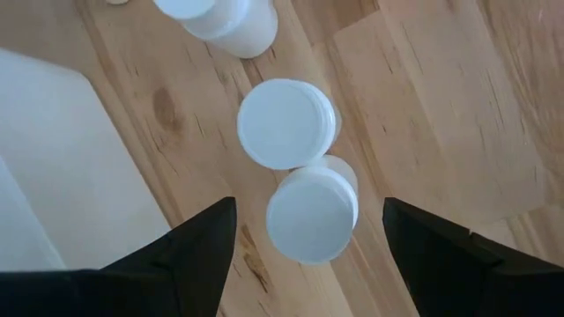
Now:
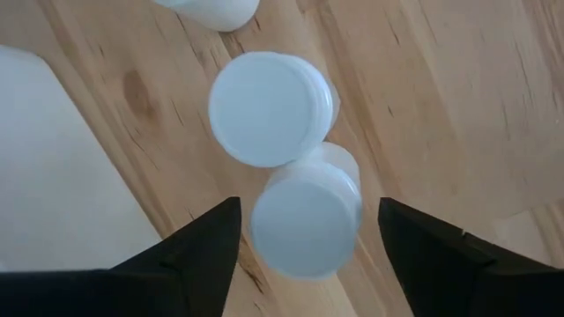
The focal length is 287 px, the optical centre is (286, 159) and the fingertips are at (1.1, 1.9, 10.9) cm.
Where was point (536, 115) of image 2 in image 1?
[508, 138]
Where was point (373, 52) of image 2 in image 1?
[370, 80]
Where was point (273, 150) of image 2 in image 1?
[288, 155]
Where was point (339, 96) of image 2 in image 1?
[341, 116]
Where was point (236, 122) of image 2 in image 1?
[259, 132]
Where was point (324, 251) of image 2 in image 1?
[326, 240]
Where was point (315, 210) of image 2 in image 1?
[319, 206]
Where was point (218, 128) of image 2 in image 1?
[243, 137]
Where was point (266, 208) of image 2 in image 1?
[280, 202]
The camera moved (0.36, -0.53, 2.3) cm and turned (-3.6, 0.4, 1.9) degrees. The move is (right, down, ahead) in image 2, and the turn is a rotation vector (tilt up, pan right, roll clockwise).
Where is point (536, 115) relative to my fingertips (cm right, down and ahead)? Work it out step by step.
In image 1: (508, 138)
Lens distortion: small
With the camera's turn undone = (508, 138) rotated by (3.6, -0.4, -1.9) degrees = (505, 113)
Shift in x = 505 - 536 = -31 px
Pixels from centre = 505 - 286 = 219 px
Depth = (focal length * move right - pixels from centre * move ahead) / shift = (287 * 0.36 - 219 * 2.3) / (-31) = (103.32 - 503.7) / (-31) = -400.38 / (-31) = 12.9 cm
Right of the camera ~ 11.4 cm
Down from the camera ~ -2.0 cm
Offset = (right, down, depth) - fingertips = (11.4, -2.0, 12.9) - (1.1, 1.9, 10.9) = (10.3, -3.9, 2.0) cm
Would the fingertips close on that exact spot? no
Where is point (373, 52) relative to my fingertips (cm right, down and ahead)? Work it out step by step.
In image 1: (370, 80)
Lens distortion: small
With the camera's turn undone = (370, 80) rotated by (3.6, -0.4, -1.9) degrees = (366, 58)
Shift in x = 366 - 373 = -7 px, too small to triangulate
Depth ~ 14.1 cm
Right of the camera = (x - centre x) * depth / focal length = (373 - 286) * 14.1 / 287 = 4.3 cm
Down from the camera = (y - centre y) * depth / focal length = (52 - 159) * 14.1 / 287 = -5.3 cm
Offset = (right, down, depth) - fingertips = (4.3, -5.3, 14.1) - (1.1, 1.9, 10.9) = (3.2, -7.2, 3.2) cm
Would the fingertips close on that exact spot? no
